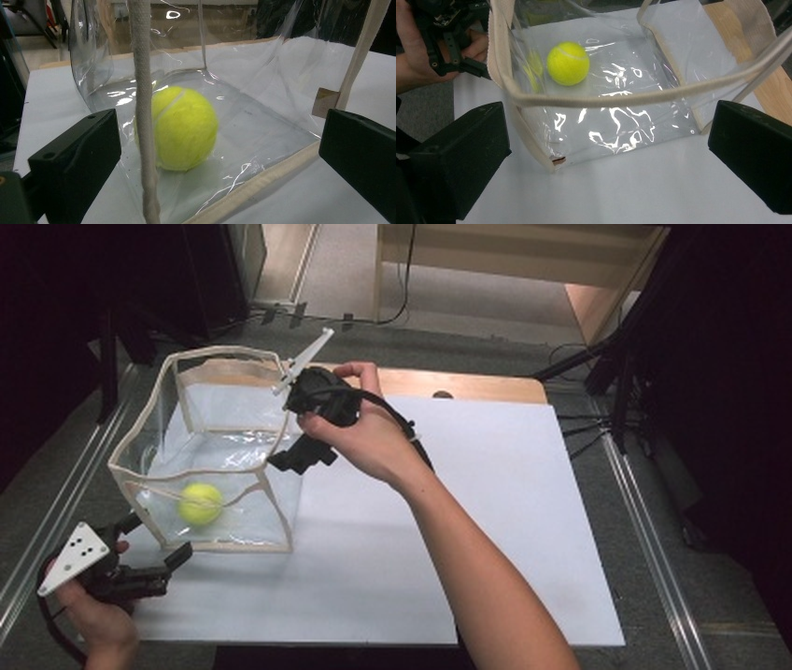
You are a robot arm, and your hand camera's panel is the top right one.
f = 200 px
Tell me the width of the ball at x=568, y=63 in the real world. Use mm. 67 millimetres
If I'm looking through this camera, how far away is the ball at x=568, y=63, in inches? 12.0 inches
